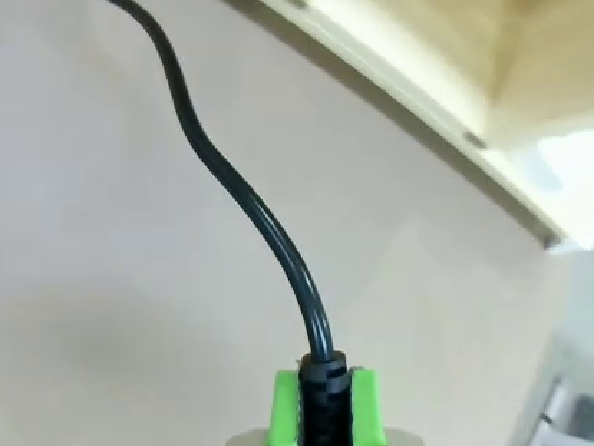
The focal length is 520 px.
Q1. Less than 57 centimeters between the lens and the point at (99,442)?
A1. yes

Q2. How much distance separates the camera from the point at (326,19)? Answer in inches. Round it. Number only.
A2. 14

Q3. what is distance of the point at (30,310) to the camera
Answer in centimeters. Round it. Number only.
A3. 33

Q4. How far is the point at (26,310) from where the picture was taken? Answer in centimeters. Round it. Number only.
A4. 33

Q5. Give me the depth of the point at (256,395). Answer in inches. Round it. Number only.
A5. 15

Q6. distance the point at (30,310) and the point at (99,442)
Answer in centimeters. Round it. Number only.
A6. 11

